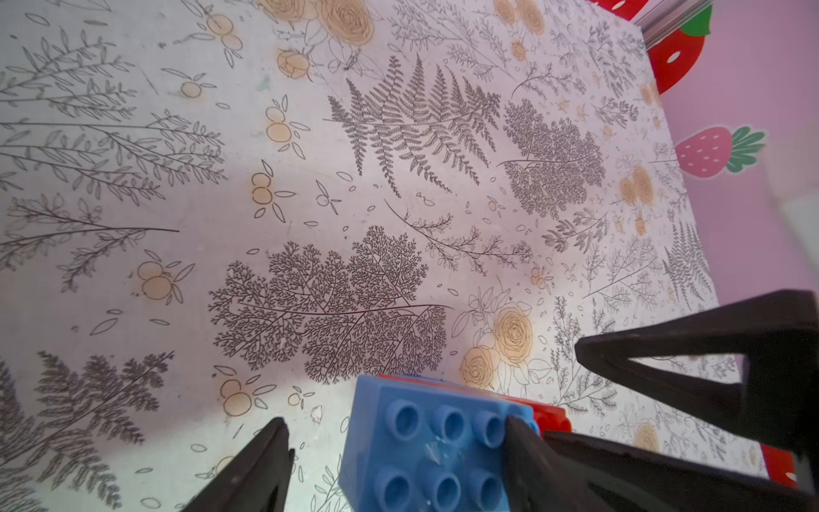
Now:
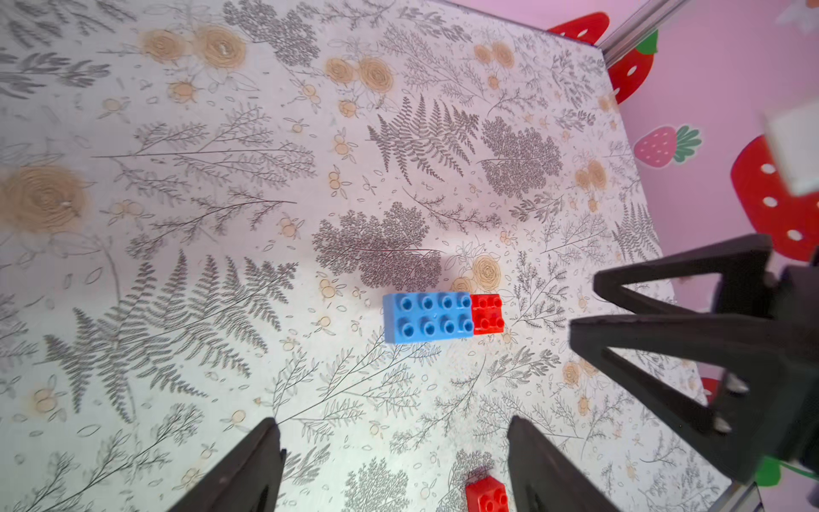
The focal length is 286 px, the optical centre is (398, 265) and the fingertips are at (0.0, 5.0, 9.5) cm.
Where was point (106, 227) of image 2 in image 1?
out of view
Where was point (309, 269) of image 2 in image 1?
[198, 363]
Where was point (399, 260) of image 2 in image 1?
[376, 327]
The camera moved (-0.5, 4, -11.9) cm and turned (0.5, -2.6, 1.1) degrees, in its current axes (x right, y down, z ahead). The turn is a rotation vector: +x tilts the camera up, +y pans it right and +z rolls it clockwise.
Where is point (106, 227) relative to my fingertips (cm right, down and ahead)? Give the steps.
Same point in image 1: out of view, so can't triangulate
Estimated depth ≈ 20.1 cm
Right of the camera = (x − centre x) × depth / focal length = (106 − 398) × 20.1 / 286 = -20.5 cm
Down from the camera = (y − centre y) × depth / focal length = (227 − 265) × 20.1 / 286 = -2.7 cm
From the fingertips = (right, down, depth) − fingertips = (-20.5, -2.7, 20.1) − (0.0, 5.0, 9.5) = (-20.5, -7.7, 10.6) cm
Between the fingers? no
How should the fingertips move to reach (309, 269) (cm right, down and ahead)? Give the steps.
Same point in image 1: (198, 363)
Lens distortion: small
Corrected for the turn = (198, 363) rotated by (-0.5, 2.6, -1.1) degrees = (218, 366)
Parallax in y = 366 − 269 = 97 px
Pixels from centre = 366 − 265 = 101 px
Depth = (focal length × move down − pixels from centre × move ahead) / parallax = (286 × 4 − 101 × (-11.9)) / 97 = (1144 − (-1201.9)) / 97 = 2345.9 / 97 = 24.2 cm
Right of the camera = (x − centre x) × depth / focal length = (309 − 398) × 24.2 / 286 = -7.5 cm
Down from the camera = (y − centre y) × depth / focal length = (269 − 265) × 24.2 / 286 = 0.3 cm
From the fingertips = (right, down, depth) − fingertips = (-7.5, 0.3, 24.2) − (0.0, 5.0, 9.5) = (-7.5, -4.7, 14.7) cm
Between the fingers? no
